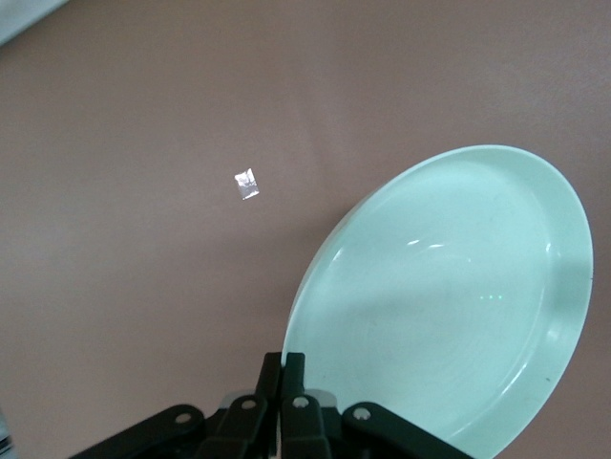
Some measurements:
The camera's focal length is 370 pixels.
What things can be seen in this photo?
A pale green plate, a small shiny silver piece, a black gripper and a brown surface

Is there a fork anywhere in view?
No, there isn't.

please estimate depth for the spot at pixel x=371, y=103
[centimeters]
I'd say 35.2 centimeters.

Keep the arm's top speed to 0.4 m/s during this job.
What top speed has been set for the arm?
0.4 m/s

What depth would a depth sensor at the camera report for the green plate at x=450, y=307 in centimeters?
Its depth is about 18.3 centimeters.

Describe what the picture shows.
A black gripper is at the edge of a pale green dish above a plain brown surface, with a small shiny silver piece lying nearby.

